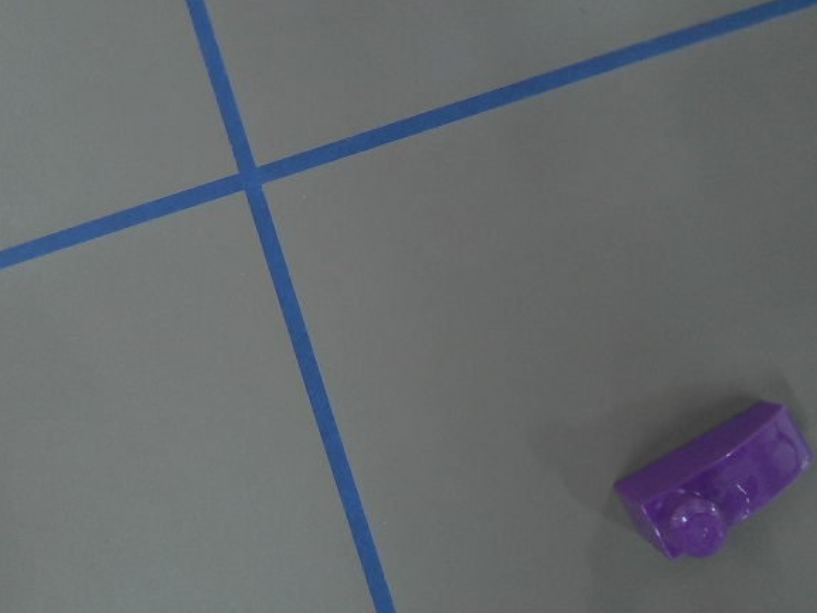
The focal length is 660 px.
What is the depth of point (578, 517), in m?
0.357
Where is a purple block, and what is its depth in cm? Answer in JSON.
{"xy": [683, 500], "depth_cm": 30.6}
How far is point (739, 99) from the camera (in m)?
0.364
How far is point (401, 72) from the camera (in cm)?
36.9
